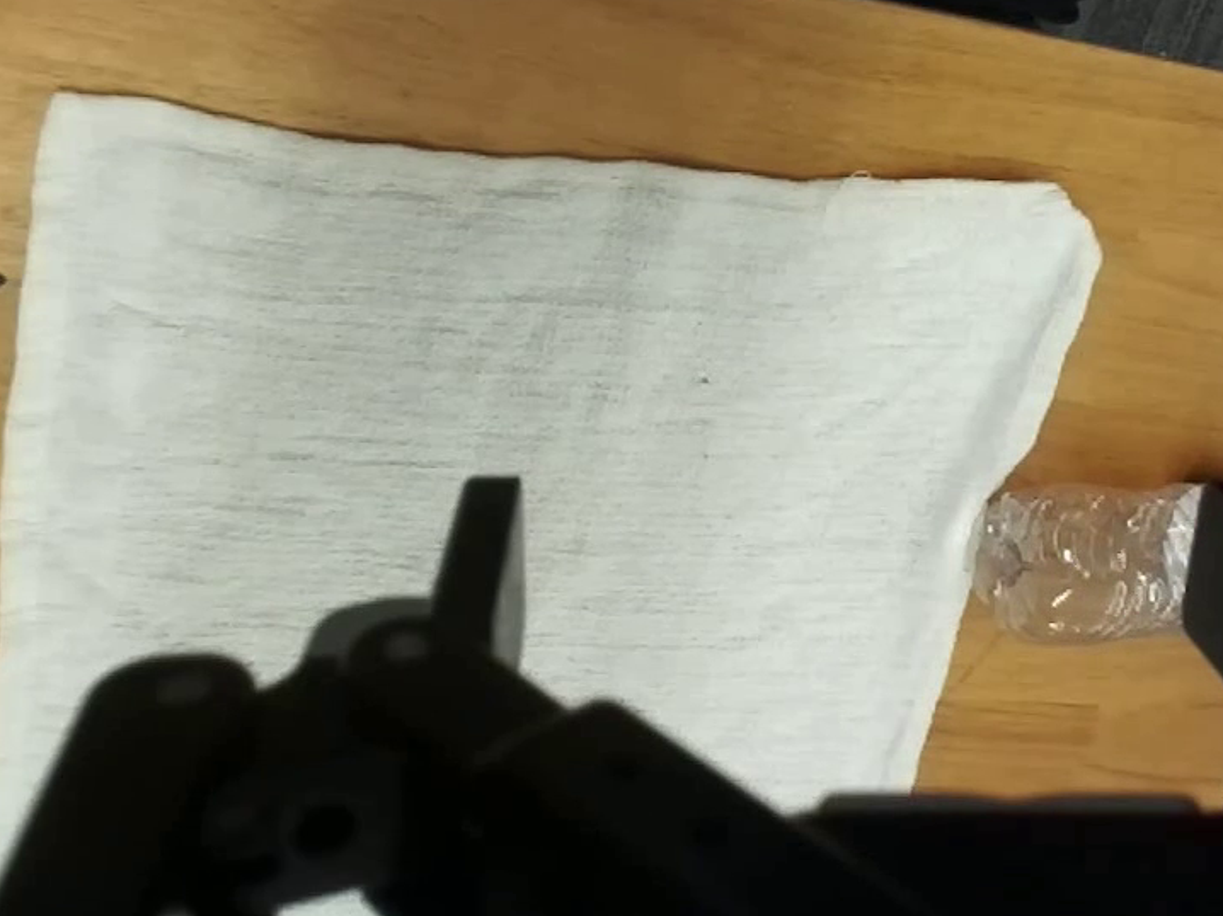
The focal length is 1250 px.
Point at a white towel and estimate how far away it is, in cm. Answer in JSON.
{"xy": [344, 322], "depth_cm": 44.7}
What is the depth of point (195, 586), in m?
0.47
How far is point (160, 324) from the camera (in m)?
0.43
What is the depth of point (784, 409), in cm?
49.9
